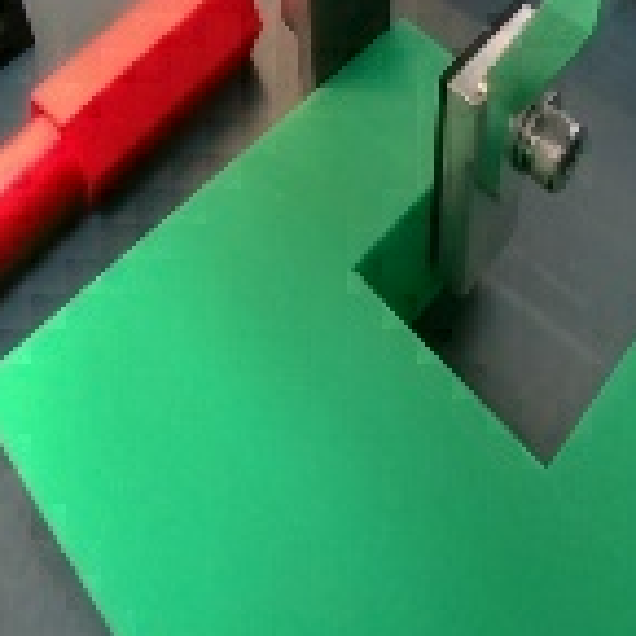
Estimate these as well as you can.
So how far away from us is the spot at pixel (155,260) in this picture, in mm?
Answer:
121 mm
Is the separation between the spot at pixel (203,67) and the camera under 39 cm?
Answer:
yep
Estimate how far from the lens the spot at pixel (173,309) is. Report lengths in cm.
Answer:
11.6 cm
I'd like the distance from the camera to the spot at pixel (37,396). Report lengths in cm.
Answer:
11.0 cm
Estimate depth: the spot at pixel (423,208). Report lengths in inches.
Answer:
5.0 in
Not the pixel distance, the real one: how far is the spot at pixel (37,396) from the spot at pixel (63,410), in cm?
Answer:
0.5 cm
